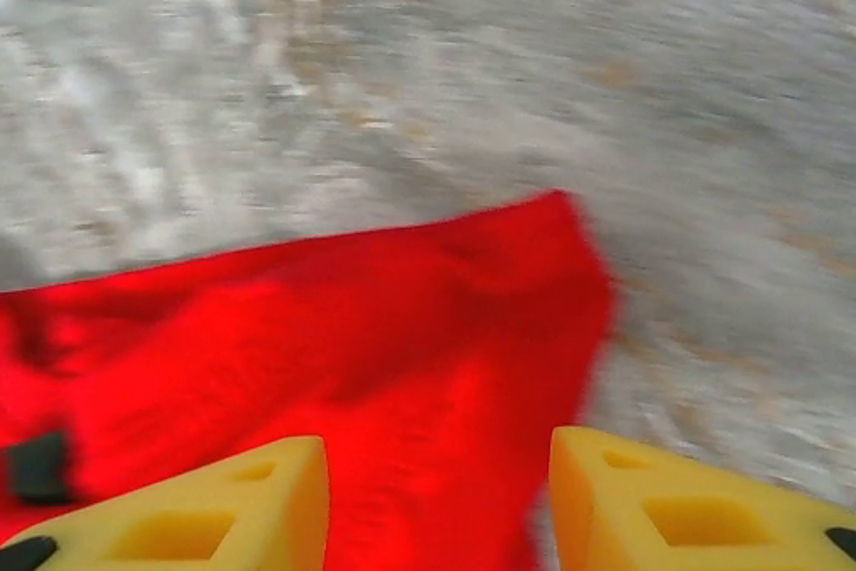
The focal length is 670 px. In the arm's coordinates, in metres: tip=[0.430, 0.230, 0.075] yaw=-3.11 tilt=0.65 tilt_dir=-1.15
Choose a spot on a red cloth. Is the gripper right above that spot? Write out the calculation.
Red cloth: pixel (430, 347)
Where the gripper would land: (502, 410)
Offset right in the picture ~ -0.015 m
Offset up in the picture ~ 0.013 m
Picture right, in the arm's axes = (cos(yaw), sin(yaw)) = (cos(-3.11), sin(-3.11)) = (-1.000, -0.032)
Picture up, in the arm's axes = (-sin(yaw), cos(yaw)) = (0.032, -1.000)
Move = offset right * picture right + offset up * picture up = -0.015 * (-1.000, -0.032) + 0.013 * (0.032, -1.000) = (0.015, -0.013) m
New position = tip + move = (0.430, 0.230) + (0.015, -0.013) = (0.445, 0.217) m
Distance to move = sqrt(0.015**2 + (-0.013)**2) = 0.01985 m
Lined up (within 0.02 m)? 0.01985 < 0.02, so yes
